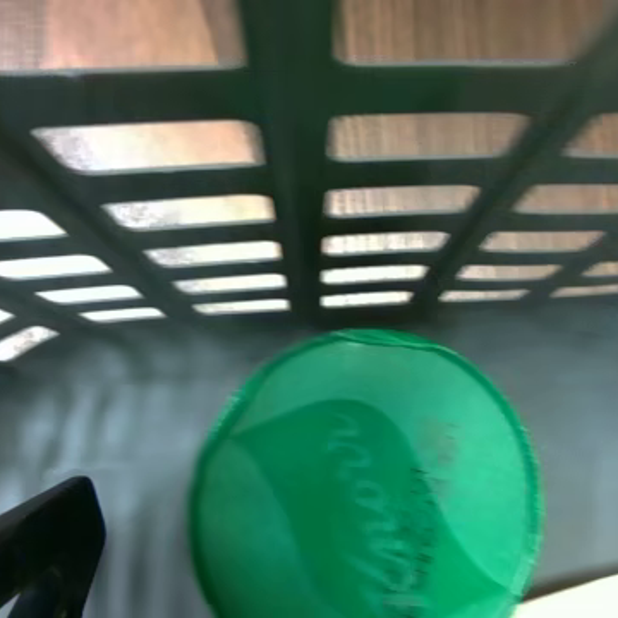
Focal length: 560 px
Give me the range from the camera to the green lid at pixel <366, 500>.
Around 100 millimetres

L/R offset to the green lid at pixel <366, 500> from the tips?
Left 2 millimetres

